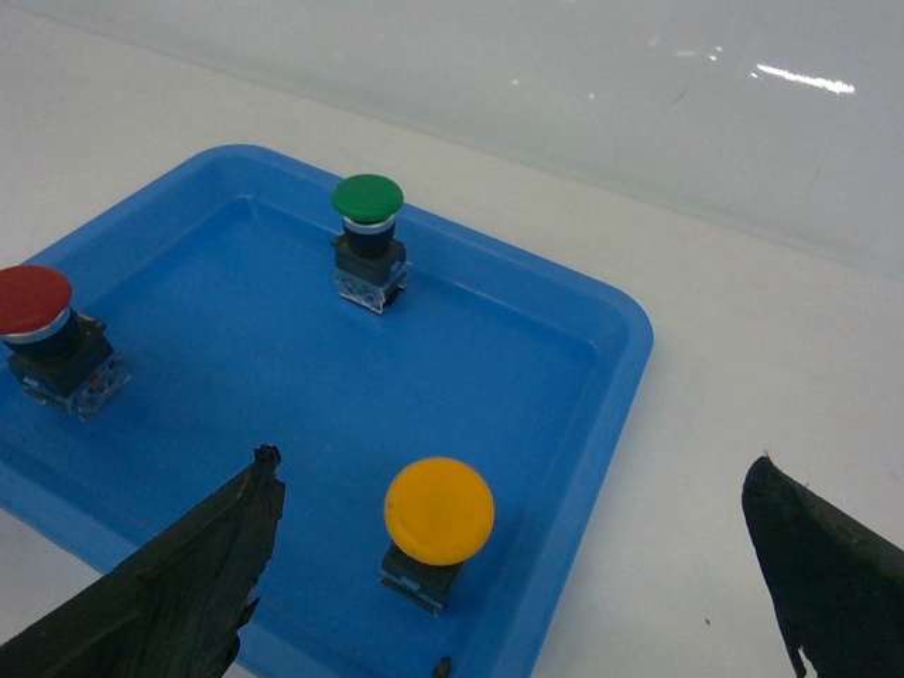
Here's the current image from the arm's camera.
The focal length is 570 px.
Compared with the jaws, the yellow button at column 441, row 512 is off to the left.
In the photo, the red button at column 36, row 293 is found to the left of the gripper.
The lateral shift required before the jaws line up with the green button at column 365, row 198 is 6.4 centimetres to the left.
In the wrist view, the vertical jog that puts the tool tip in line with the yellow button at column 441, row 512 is 7.3 centimetres down.
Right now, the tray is 22.9 centimetres from the gripper tips.
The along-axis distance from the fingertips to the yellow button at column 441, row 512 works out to 6.4 centimetres.
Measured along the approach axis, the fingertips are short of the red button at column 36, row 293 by 13.9 centimetres.
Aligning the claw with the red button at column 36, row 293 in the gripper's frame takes 19.2 centimetres to the left and 2.6 centimetres down.
